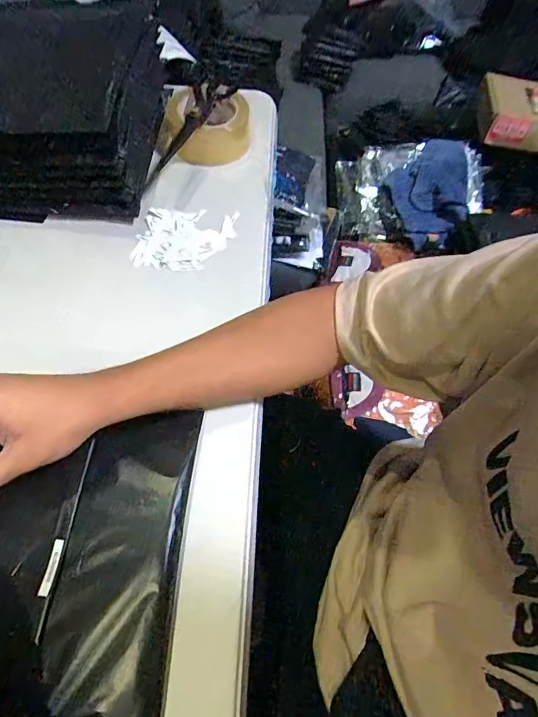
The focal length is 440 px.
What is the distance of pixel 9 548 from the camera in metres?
0.330

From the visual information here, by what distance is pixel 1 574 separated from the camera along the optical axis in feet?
1.054

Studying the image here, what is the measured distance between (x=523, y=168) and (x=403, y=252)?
393 millimetres

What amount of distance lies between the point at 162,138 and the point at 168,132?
0.012m

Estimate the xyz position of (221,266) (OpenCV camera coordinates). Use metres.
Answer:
(-0.057, -0.110, 0.522)

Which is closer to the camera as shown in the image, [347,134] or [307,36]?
[307,36]

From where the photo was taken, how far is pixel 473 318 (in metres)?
0.331

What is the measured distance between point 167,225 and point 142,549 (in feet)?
1.221

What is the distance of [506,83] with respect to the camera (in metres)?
1.054

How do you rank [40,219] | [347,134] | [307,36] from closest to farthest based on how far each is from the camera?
1. [40,219]
2. [307,36]
3. [347,134]

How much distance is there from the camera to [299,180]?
0.899 metres

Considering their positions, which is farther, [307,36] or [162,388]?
[307,36]

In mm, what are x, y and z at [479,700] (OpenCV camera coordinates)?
(129, 209, 267)

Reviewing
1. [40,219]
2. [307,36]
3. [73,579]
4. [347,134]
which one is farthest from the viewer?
[347,134]

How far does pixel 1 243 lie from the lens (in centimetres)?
52.4

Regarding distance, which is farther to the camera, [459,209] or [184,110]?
[459,209]

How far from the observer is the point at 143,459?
383 millimetres

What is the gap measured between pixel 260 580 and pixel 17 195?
22.03 inches

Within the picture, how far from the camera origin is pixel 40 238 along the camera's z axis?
1.765 ft

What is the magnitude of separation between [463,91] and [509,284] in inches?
50.13

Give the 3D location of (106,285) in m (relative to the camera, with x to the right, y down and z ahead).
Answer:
(-0.193, -0.086, 0.521)

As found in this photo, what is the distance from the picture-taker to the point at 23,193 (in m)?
0.531

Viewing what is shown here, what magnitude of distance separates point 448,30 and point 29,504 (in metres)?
1.658
